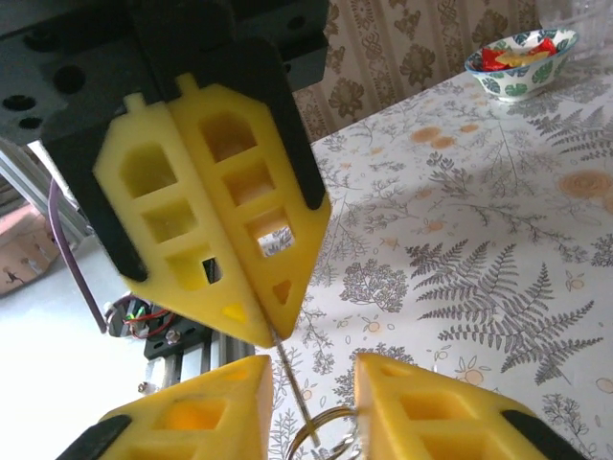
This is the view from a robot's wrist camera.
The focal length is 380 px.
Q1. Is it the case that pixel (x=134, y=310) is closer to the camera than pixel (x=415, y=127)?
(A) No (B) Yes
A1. B

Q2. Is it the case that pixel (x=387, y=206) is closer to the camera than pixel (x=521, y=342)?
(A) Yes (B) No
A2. B

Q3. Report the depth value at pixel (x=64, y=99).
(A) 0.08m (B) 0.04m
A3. A

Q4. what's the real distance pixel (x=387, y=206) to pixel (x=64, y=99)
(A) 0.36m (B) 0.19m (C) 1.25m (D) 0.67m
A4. A

